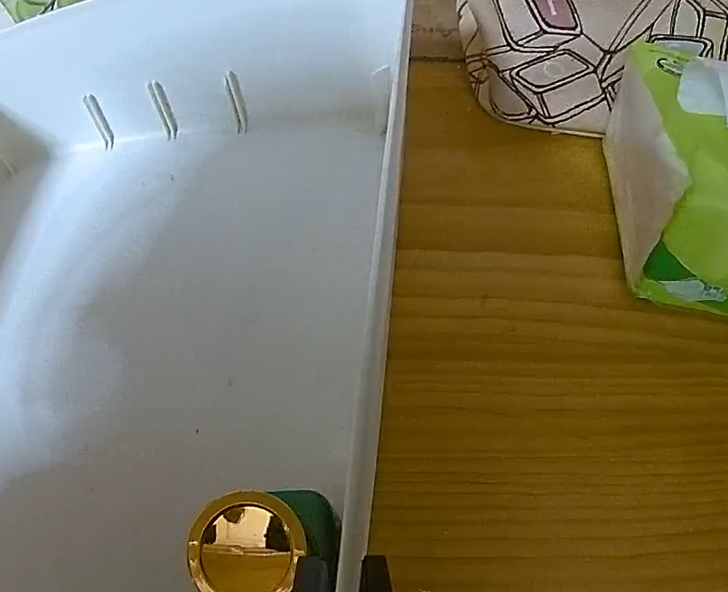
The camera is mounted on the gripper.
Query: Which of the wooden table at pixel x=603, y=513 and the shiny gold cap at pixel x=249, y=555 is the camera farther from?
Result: the wooden table
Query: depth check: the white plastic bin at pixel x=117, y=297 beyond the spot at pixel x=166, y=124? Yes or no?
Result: no
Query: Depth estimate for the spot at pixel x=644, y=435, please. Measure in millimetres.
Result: 179 mm
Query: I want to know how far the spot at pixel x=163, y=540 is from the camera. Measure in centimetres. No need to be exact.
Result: 17 cm
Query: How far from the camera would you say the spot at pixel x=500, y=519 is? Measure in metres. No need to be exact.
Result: 0.17 m
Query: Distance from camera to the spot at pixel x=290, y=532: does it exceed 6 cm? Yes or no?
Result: yes
